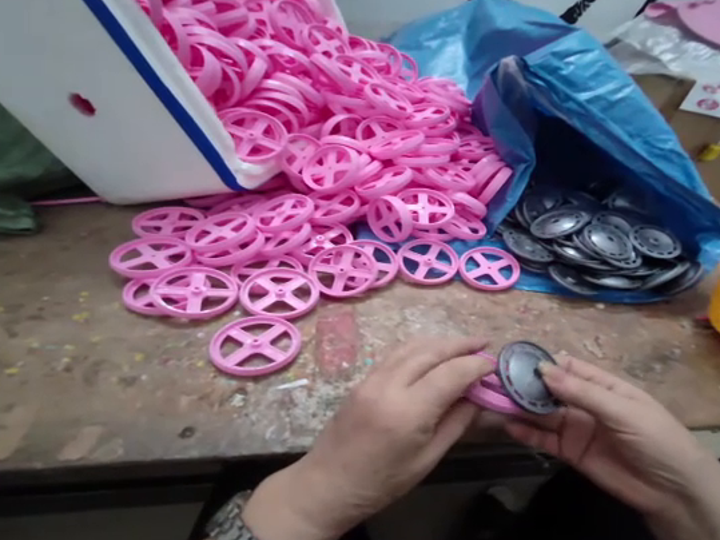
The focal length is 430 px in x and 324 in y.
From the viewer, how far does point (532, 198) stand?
0.511 meters

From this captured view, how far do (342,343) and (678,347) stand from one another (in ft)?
1.030

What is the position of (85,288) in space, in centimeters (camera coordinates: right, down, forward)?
(-23.4, 2.1, 41.6)

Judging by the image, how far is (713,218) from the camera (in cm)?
39.7

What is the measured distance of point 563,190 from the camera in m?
0.517

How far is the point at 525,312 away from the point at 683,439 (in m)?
0.202

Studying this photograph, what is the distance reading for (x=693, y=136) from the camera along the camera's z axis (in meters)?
0.863

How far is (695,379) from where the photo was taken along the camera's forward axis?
332 mm

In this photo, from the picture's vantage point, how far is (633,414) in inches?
8.56

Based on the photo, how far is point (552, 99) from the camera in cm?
39.2

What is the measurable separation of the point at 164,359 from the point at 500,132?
41.6cm

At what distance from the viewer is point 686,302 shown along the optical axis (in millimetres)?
413

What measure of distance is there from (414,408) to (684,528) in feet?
0.544

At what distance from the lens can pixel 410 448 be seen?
21.5 centimetres

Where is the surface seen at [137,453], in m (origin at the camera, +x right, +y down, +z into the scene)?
(-0.131, 0.147, 0.285)

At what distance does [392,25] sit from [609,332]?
113.7cm

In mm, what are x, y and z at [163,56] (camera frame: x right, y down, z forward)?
(-147, -218, 352)
